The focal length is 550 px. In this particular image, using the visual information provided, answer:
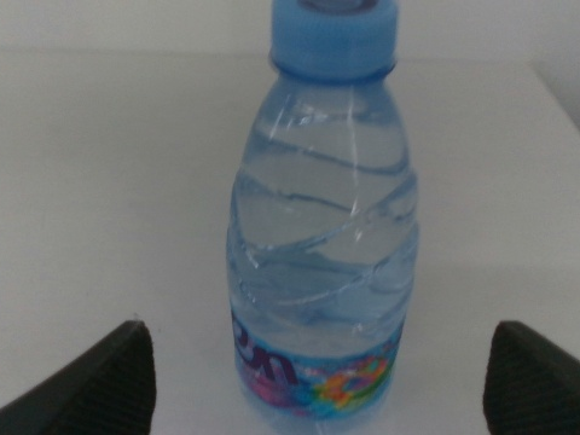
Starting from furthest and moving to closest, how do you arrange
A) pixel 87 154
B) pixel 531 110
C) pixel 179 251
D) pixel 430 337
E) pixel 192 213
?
1. pixel 531 110
2. pixel 87 154
3. pixel 192 213
4. pixel 179 251
5. pixel 430 337

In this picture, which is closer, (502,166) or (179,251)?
(179,251)

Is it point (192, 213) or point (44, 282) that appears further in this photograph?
point (192, 213)

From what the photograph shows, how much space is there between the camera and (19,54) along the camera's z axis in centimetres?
48.8

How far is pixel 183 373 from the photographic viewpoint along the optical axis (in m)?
0.243

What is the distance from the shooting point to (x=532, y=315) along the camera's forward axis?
0.278 meters

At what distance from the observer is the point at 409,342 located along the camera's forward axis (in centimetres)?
26.0

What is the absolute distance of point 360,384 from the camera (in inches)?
7.41

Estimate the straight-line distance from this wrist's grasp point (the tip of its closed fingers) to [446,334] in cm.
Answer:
16.4

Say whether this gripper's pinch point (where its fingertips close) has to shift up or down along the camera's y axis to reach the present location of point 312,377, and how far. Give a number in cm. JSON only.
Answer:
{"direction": "down", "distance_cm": 2.2}

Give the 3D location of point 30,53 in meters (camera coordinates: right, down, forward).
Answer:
(-0.231, -0.146, 0.491)

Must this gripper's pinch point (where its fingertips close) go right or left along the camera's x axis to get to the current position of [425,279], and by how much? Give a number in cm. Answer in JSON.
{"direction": "right", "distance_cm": 6.6}

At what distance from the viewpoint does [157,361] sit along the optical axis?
0.247 metres

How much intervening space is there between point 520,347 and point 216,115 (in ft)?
1.165

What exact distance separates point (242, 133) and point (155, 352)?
20.1 cm

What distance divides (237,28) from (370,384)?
395 mm

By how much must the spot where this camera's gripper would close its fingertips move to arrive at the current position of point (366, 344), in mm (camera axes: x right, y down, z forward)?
(18, 10, 58)

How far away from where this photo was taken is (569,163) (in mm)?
389

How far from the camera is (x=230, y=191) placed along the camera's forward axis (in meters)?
0.349

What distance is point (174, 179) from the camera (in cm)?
35.8

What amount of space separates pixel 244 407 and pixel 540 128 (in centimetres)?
32.5

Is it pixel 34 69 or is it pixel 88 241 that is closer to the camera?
pixel 88 241

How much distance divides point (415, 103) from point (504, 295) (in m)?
0.210

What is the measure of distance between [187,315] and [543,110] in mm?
342

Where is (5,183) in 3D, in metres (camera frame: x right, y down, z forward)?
(-0.181, -0.022, 0.350)

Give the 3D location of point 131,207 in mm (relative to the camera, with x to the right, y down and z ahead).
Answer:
(-96, -6, 332)

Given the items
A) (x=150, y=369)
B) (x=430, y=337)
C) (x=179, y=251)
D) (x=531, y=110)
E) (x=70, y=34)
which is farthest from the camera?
(x=70, y=34)
